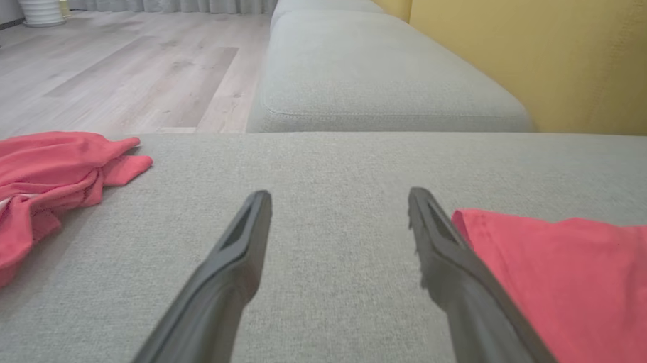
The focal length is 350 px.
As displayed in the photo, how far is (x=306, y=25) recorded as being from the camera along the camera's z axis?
1.124 meters

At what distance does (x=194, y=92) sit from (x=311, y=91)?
1122 mm

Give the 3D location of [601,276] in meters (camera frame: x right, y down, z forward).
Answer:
(0.173, 0.059, 0.206)

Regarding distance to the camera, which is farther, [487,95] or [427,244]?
[487,95]

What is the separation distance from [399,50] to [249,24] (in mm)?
2532

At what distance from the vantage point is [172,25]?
287.1 centimetres

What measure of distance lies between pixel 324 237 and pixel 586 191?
27.8 centimetres

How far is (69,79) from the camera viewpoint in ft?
5.566

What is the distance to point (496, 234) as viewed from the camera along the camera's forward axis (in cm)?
23.2

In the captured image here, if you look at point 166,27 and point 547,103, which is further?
point 166,27

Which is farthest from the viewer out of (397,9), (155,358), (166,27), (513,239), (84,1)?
(84,1)

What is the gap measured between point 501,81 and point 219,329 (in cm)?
93.1

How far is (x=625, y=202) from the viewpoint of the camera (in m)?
0.328

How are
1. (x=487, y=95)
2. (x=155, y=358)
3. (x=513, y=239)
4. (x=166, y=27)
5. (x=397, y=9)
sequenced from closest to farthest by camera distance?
(x=155, y=358)
(x=513, y=239)
(x=487, y=95)
(x=397, y=9)
(x=166, y=27)

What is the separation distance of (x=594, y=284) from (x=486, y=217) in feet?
0.244

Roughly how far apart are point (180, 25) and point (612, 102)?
9.985ft

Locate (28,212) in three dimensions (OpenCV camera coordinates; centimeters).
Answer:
(-21.5, 2.3, 25.5)

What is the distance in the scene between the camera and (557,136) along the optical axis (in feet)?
1.559

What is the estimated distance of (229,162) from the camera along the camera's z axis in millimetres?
388

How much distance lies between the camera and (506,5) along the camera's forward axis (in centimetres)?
81.1

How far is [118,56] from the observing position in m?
2.048

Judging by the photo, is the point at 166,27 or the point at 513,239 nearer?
the point at 513,239

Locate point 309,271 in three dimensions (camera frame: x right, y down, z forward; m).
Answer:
(-0.010, 0.066, 0.256)
